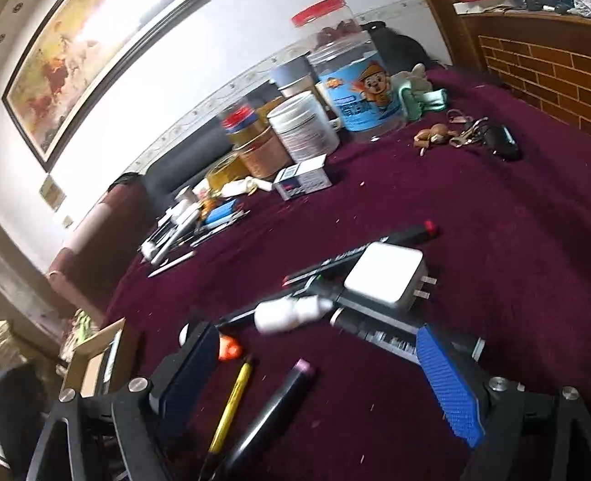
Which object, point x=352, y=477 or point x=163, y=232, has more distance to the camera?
point x=163, y=232
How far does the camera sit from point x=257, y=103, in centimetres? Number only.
136.9
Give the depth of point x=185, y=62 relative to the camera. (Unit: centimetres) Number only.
137.6
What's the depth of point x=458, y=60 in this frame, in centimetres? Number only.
111.0
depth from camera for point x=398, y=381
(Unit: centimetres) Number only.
15.5
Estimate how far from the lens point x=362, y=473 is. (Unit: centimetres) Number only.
12.1
